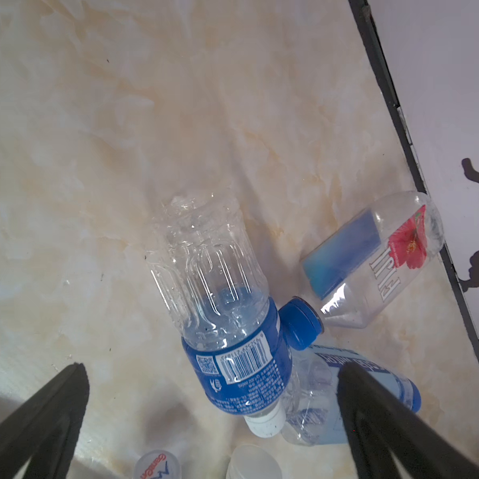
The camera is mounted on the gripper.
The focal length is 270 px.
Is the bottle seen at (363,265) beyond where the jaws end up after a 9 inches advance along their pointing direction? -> No
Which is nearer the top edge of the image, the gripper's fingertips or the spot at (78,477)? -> The gripper's fingertips
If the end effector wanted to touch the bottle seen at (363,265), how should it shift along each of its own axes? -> 11.3 centimetres to the right, 2.1 centimetres down, 9.8 centimetres forward
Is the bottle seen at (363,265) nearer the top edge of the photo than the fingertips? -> Yes
